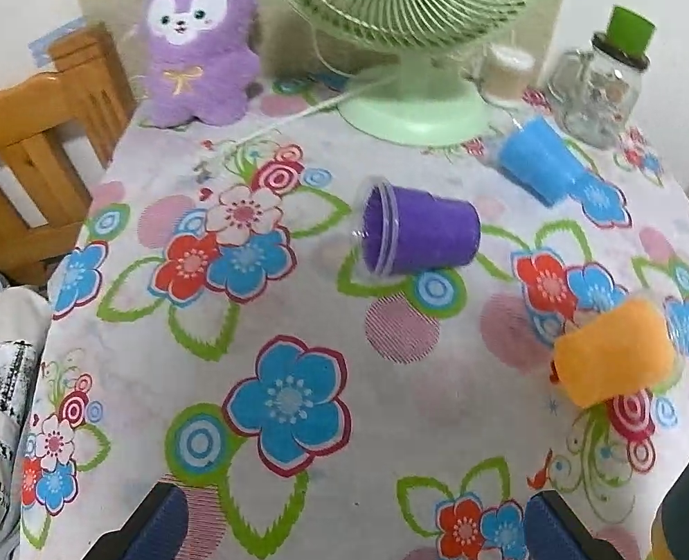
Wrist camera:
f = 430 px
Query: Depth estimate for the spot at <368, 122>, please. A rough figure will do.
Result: 17 in.
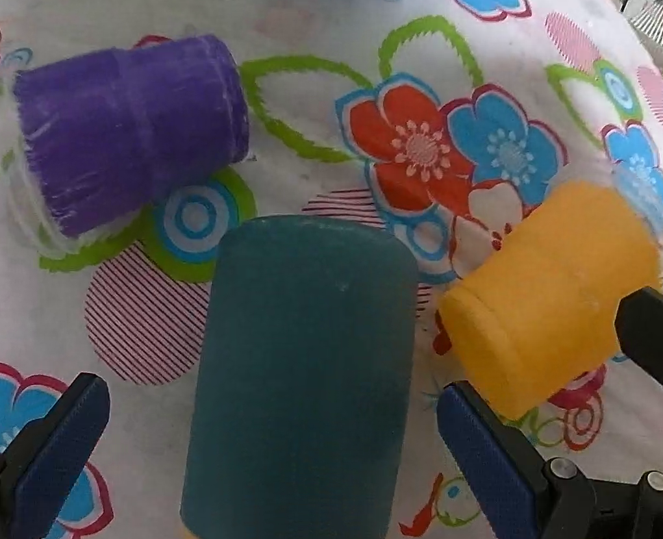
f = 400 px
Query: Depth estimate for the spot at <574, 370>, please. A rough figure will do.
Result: 5 in.
